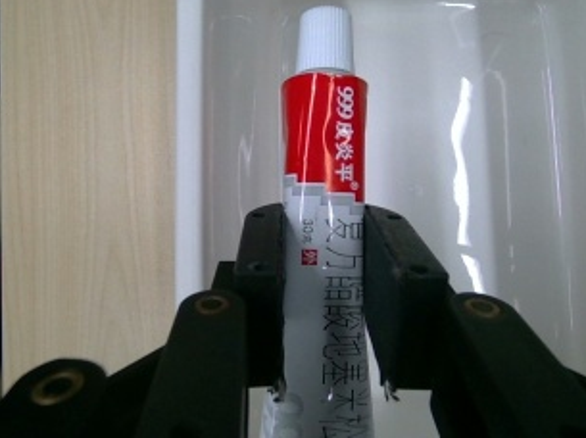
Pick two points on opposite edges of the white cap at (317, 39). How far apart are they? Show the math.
Physical size ≈ 1.3 cm
Opposite edges: (300, 39), (350, 39)
Size in the image = 350 − 300 = 50 px
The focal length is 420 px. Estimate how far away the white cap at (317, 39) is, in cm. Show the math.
Depth = focal length × physical size / size in the image = 420 × 1.3 / 50 = 10.9 cm
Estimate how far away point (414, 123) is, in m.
0.234
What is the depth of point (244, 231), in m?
0.094
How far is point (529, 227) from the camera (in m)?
0.226
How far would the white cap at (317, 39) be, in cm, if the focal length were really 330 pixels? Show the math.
Depth = focal length × physical size / size in the image = 330 × 1.3 / 50 = 8.6 cm
